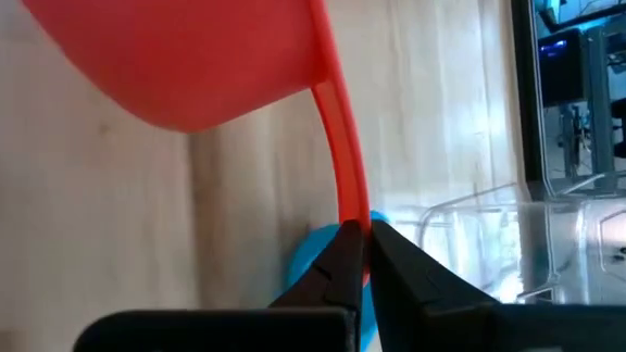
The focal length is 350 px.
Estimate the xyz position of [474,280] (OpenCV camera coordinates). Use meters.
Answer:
(0.148, 0.096, 0.314)

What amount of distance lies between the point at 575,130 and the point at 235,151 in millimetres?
3008

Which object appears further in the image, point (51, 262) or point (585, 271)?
point (585, 271)

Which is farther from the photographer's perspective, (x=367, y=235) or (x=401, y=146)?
(x=401, y=146)

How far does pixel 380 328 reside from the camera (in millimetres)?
83

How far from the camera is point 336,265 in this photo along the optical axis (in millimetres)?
74

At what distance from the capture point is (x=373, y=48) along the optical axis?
9.54 inches

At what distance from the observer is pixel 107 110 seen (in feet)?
0.446

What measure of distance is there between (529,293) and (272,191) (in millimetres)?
377

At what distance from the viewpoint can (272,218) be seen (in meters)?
0.180

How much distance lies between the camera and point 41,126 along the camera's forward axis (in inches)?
4.85

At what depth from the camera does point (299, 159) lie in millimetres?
194

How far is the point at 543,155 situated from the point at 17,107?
48.2 cm

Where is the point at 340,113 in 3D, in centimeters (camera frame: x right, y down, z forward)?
(0.8, -1.7, 9.7)

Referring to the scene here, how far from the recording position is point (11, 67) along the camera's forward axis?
0.392 feet

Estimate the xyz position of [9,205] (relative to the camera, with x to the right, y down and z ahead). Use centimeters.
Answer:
(-9.6, 1.0, 11.7)

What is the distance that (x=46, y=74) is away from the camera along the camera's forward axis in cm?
12.5

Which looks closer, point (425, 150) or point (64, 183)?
point (64, 183)

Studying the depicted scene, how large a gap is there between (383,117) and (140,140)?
157 millimetres

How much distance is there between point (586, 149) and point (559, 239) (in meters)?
2.635

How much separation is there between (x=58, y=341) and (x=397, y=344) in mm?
117

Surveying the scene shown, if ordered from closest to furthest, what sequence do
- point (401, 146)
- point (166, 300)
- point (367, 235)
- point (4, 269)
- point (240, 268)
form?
1. point (367, 235)
2. point (4, 269)
3. point (166, 300)
4. point (240, 268)
5. point (401, 146)

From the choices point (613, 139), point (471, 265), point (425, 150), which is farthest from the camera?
point (613, 139)
